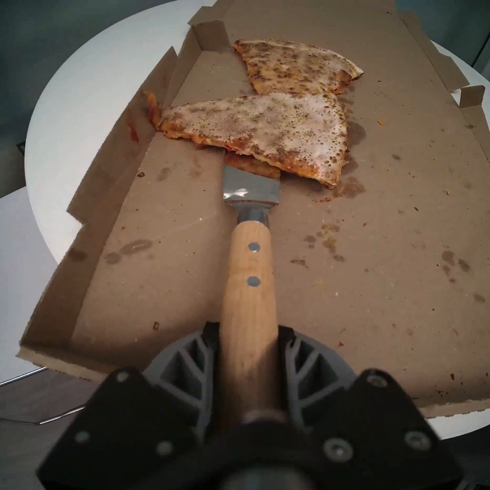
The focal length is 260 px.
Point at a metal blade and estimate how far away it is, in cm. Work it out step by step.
Pixel: (242, 187)
Endpoints: (222, 183), (279, 186)
Apparent span = √((279 - 222)² + (186 - 183)²) = 57 px
Actual span ≈ 4.6 cm
Depth = focal length · actual span / apparent span = 260 · 4.6 / 57 = 21.0 cm
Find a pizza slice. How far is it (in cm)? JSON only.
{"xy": [279, 66], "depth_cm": 29.4}
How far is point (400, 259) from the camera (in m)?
0.204
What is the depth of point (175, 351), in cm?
9.2
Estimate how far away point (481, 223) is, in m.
0.233
